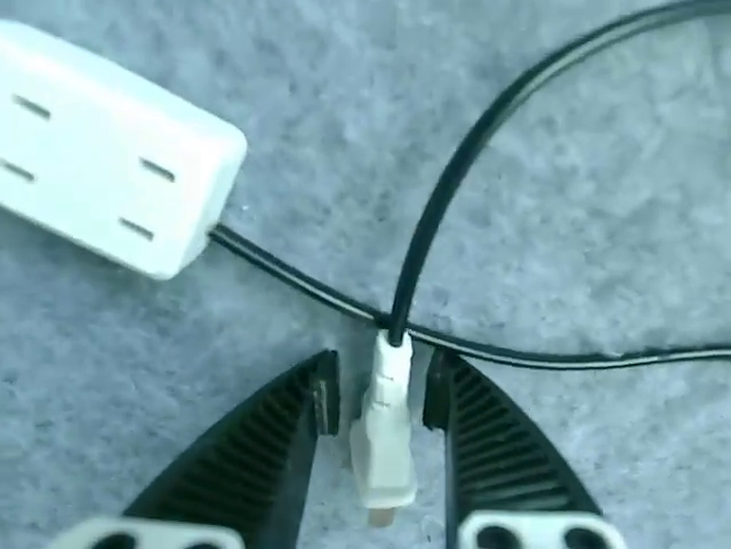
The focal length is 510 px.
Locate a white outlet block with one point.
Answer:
(109,166)

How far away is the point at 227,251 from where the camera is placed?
11.9 centimetres

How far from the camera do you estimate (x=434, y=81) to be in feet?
0.344

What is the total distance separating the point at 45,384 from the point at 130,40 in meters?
0.088

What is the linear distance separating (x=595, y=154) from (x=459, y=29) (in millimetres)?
39

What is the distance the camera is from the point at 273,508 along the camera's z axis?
0.083 metres

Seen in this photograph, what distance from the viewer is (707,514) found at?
0.150m

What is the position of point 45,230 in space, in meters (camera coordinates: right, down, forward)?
(-0.075, -0.010, 0.116)

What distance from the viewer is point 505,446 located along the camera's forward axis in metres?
0.093

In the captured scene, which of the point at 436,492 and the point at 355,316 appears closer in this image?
the point at 355,316

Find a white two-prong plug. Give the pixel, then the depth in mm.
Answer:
(385, 452), 117 mm

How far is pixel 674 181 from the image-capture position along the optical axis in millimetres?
113

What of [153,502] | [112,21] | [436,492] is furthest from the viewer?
[436,492]

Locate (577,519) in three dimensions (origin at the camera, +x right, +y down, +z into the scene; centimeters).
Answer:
(2.9, 3.6, 7.7)

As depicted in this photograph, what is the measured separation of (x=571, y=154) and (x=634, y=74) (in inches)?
0.75

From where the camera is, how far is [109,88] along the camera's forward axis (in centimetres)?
8.8

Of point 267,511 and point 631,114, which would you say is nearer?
point 267,511

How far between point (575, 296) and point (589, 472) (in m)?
0.055

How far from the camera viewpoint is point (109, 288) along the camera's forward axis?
12.2 centimetres
